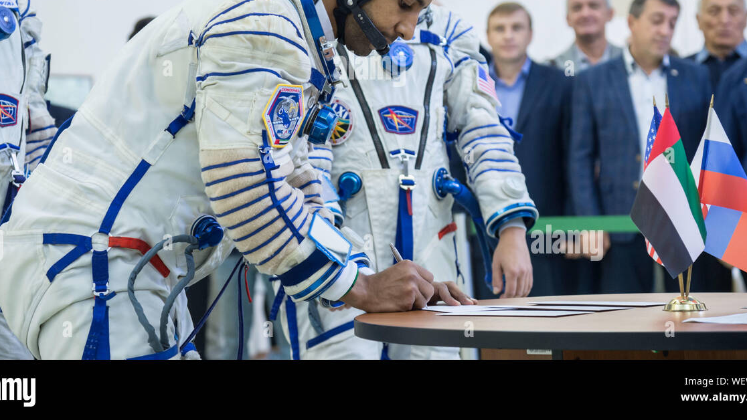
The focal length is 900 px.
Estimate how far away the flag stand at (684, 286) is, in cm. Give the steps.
Edges: (690, 265), (690, 312)
Actual size ≈ 9.5 cm
Apparent size = 312 - 265 = 47 px
Distance from the camera = focal length · actual size / apparent size = 900 · 9.5 / 47 = 181.9 cm
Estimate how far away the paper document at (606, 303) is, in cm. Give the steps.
Edges: (530, 303), (664, 305)
Actual size ≈ 30.6 cm
Apparent size = √((664 - 530)² + (305 - 303)²) = 134 px
Distance from the camera = focal length · actual size / apparent size = 900 · 30.6 / 134 = 205.5 cm
